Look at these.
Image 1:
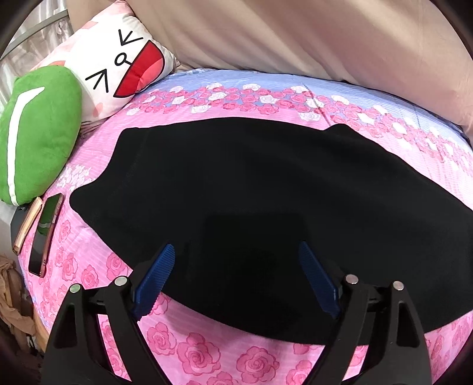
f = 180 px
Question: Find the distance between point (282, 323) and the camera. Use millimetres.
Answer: 106 mm

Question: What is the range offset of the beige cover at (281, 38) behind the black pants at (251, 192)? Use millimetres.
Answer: 113 mm

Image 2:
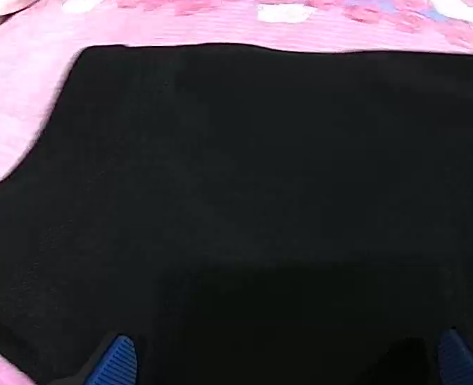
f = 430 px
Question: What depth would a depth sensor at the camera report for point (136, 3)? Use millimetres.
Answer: 331 mm

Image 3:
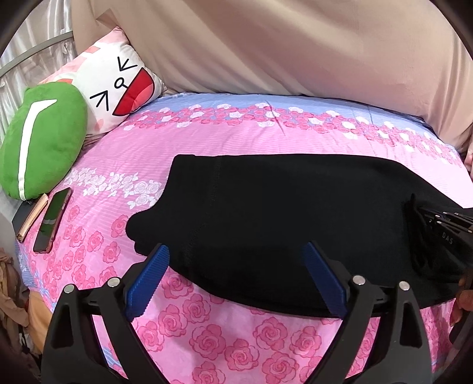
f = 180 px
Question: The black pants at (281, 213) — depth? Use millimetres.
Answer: 187 mm

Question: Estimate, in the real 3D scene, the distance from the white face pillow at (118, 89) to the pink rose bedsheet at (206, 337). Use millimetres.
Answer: 628 mm

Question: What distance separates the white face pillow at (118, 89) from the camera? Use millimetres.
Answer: 408 mm

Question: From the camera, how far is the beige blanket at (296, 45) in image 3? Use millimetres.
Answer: 297 mm

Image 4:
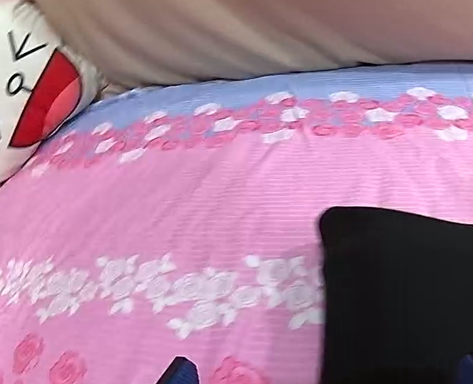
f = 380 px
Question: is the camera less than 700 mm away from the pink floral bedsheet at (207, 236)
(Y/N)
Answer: Y

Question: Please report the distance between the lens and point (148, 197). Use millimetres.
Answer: 382 mm

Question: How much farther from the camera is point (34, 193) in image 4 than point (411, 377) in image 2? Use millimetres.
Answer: 372 mm

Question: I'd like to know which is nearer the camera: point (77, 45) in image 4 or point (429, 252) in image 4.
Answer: point (429, 252) in image 4

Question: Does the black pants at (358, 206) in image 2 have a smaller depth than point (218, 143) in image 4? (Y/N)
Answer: Y

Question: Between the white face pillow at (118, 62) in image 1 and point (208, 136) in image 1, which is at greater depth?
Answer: the white face pillow at (118, 62) in image 1

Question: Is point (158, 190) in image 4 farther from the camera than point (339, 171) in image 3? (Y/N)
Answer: Y

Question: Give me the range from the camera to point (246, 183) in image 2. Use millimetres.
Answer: 162 mm

